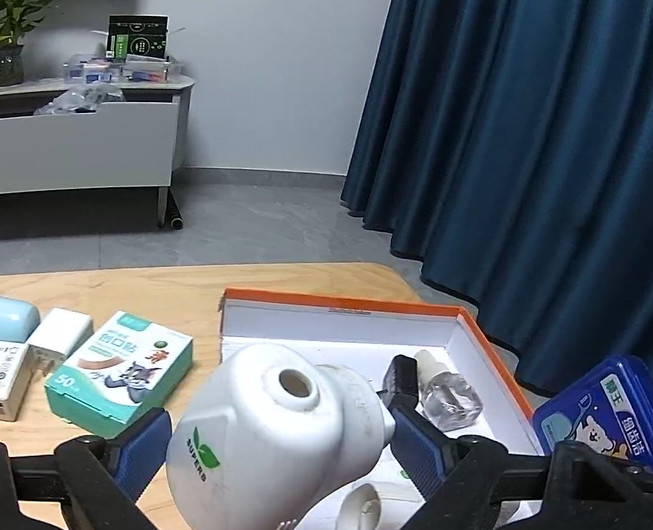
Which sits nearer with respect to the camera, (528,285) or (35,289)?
(35,289)

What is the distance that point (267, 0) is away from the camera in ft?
4.632

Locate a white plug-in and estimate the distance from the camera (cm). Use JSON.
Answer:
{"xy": [265, 443], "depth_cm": 9.6}

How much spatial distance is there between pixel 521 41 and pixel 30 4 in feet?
4.366

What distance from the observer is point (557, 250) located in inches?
40.87

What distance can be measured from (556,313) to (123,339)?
100.8 cm

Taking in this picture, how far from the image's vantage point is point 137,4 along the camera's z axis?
1245mm

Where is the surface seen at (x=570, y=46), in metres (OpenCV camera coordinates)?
(0.630, -0.572, 0.948)

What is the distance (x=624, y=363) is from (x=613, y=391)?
0.013 metres

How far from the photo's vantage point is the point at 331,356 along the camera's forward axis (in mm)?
377

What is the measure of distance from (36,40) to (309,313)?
1442 millimetres

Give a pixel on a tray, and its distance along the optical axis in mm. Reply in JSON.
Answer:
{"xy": [484, 349], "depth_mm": 378}

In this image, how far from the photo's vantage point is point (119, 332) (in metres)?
0.305

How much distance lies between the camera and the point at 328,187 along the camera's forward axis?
1.942 m

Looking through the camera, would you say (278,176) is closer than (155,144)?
No

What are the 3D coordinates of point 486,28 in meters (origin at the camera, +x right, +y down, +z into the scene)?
(0.486, -0.714, 1.171)

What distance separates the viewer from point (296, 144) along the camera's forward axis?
1.786m

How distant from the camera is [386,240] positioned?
163.2cm

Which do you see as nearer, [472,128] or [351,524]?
[351,524]
